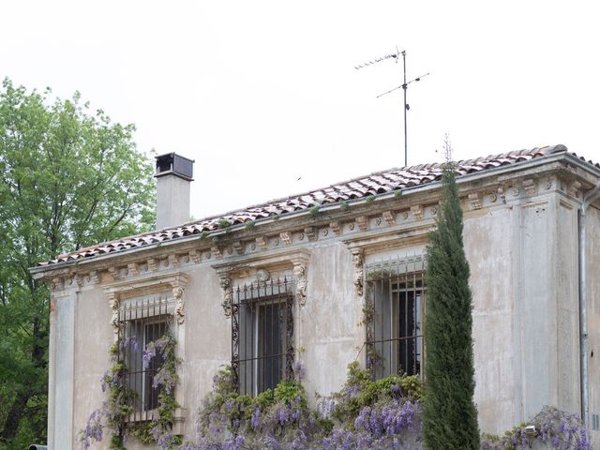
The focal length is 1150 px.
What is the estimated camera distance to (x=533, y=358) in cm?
1323

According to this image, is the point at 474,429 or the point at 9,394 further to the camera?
the point at 9,394

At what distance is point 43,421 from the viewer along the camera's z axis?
2903 cm

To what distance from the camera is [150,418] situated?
57.3ft

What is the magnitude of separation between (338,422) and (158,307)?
401cm

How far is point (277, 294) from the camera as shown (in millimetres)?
16234

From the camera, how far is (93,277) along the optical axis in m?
18.8

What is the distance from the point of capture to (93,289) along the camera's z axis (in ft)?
61.8

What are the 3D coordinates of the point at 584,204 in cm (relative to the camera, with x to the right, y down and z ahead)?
(348, -25, 1401)

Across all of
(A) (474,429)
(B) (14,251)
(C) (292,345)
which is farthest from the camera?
(B) (14,251)

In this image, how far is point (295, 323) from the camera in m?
16.0

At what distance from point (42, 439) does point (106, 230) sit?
18.2 feet

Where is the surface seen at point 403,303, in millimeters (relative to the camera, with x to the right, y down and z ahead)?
(1356, 1025, 14992)

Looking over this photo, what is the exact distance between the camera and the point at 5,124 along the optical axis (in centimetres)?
2862

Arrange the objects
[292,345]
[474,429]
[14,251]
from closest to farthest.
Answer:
[474,429], [292,345], [14,251]

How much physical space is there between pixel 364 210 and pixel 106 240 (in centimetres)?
1456

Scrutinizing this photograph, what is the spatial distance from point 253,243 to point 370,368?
2847 mm

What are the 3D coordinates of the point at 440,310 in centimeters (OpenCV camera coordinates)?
(151, 92, 1230)

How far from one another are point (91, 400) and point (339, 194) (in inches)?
231

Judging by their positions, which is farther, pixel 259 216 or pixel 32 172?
pixel 32 172

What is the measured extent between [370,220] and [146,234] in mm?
5214

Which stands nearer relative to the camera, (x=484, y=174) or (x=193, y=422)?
(x=484, y=174)

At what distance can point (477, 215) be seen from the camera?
14.1m
